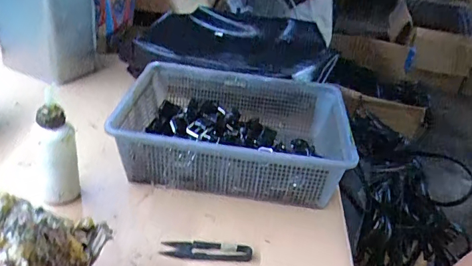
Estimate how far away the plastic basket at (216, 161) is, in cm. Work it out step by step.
Endpoints: (105, 121), (358, 153)
Physical size ≈ 37.1 cm
Size in the image = sqrt((358 - 105)^2 + (153 - 121)^2) = 255 px
Focal length ≈ 430 px
Distance from the camera = focal length * physical size / size in the image = 430 * 37.1 / 255 = 62.6 cm
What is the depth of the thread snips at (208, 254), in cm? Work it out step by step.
Endpoints: (159, 251), (252, 255)
Physical size ≈ 10.3 cm
Size in the image = sqrt((252 - 159)^2 + (255 - 251)^2) = 93 px
Distance from the camera = focal length * physical size / size in the image = 430 * 10.3 / 93 = 47.6 cm
